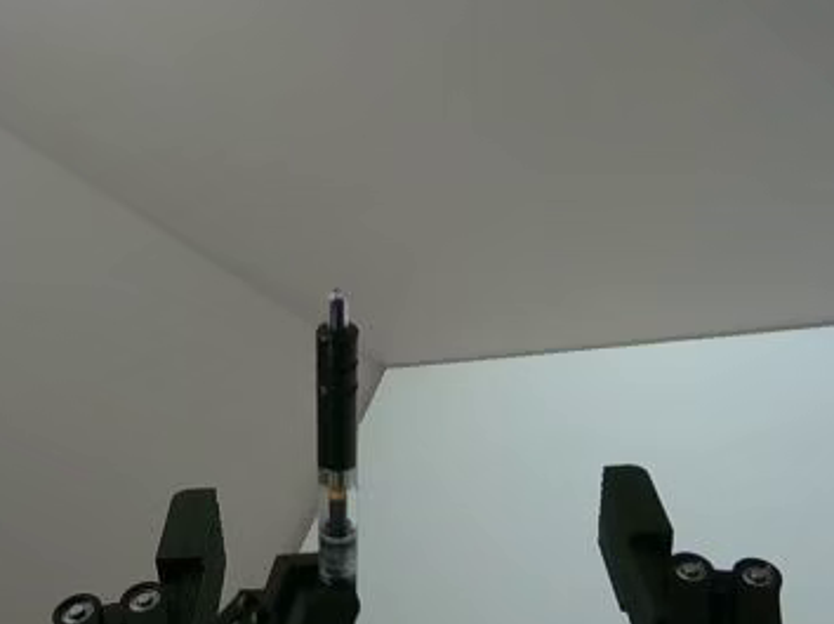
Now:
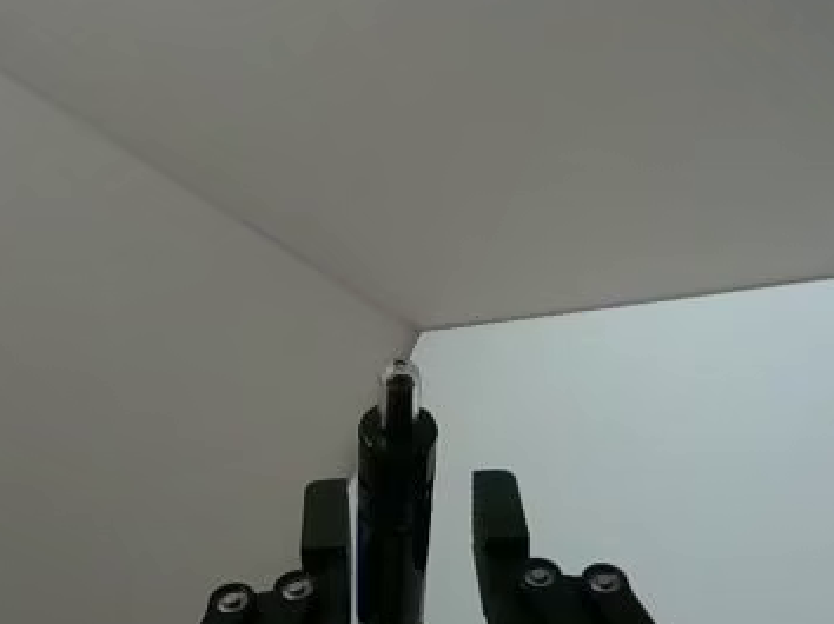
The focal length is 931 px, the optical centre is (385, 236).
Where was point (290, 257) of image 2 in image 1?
[266, 301]
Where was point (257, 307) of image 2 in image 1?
[235, 347]
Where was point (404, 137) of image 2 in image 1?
[376, 208]
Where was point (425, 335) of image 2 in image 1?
[392, 370]
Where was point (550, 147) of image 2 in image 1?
[503, 223]
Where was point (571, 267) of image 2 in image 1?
[523, 322]
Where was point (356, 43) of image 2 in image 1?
[337, 131]
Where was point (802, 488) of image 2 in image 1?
[714, 523]
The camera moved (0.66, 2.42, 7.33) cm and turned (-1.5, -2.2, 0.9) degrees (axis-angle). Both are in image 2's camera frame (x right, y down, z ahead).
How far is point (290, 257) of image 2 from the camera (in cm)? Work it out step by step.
Match in image 1: (266, 301)
Lens distortion: small
Without the rotation = (266, 301) rotated by (1.5, 2.2, -0.9) degrees = (303, 278)
Shift in y = 278 - 257 = 21 px
Pixels from centre = 278 - 236 = 42 px
Depth = (focal length * move down - pixels from centre * move ahead) / shift = (931 * 2.42 - 42 * 7.33) / 21 = (2253.02 - 307.86) / 21 = 1945.16 / 21 = 92.6 cm
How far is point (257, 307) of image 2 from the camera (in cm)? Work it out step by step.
Match in image 1: (235, 347)
Lens distortion: small
Without the rotation = (235, 347) rotated by (1.5, 2.2, -0.9) degrees = (273, 324)
Shift in y = 324 - 307 = 17 px
Pixels from centre = 324 - 236 = 88 px
Depth = (focal length * move down - pixels from centre * move ahead) / shift = (931 * 2.42 - 88 * 7.33) / 17 = (2253.02 - 645.04) / 17 = 1607.98 / 17 = 94.6 cm
